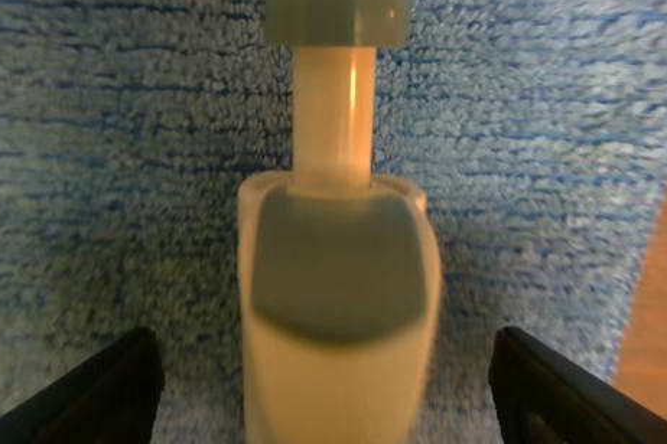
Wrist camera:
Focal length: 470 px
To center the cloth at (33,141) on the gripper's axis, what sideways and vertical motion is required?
Left by 5.6 cm; up by 4.2 cm
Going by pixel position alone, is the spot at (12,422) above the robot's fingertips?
No
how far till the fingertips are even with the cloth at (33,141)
1.2 cm
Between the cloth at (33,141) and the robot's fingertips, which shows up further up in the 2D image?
The cloth at (33,141)
